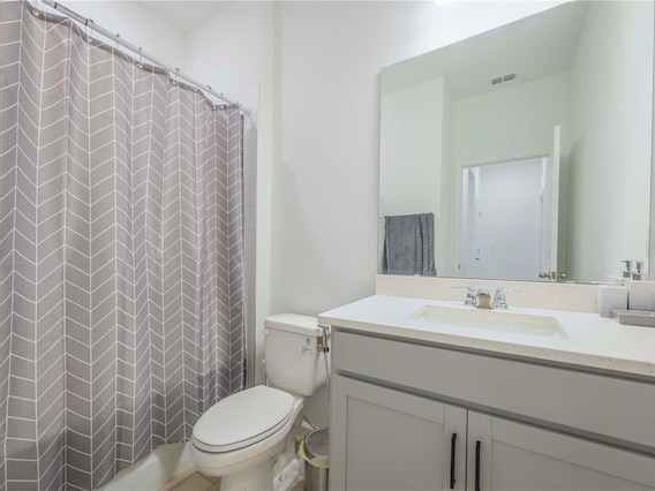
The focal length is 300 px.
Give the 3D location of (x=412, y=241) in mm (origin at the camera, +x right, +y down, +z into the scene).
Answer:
(409, -20, 1450)

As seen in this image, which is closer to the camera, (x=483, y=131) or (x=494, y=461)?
(x=494, y=461)

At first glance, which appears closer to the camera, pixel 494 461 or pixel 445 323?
pixel 494 461

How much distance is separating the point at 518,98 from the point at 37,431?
2.13 meters

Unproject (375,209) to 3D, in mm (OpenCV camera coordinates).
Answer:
(246, -190, 1552)

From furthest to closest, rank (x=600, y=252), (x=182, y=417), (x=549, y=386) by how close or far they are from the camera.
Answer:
(x=182, y=417) > (x=600, y=252) > (x=549, y=386)

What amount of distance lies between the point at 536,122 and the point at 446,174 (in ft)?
1.23

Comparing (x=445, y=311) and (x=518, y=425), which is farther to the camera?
(x=445, y=311)

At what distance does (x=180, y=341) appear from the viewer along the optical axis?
1.41m

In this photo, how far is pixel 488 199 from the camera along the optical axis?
4.24 ft

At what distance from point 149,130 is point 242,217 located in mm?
631

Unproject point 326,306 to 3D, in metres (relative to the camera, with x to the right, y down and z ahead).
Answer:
(-0.01, 0.34, 1.69)

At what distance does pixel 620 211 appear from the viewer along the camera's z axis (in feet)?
3.55

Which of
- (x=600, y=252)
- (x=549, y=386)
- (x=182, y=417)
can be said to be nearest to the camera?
(x=549, y=386)

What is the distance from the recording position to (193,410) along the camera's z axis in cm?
144

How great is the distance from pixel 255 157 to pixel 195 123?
392mm

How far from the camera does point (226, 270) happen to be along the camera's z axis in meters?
1.67

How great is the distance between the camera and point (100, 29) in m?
1.16

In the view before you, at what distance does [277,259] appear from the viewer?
189 cm

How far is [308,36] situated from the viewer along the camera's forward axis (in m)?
1.76

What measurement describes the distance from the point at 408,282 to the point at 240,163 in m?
1.16

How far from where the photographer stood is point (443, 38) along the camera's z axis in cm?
138

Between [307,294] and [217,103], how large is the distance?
1330 millimetres
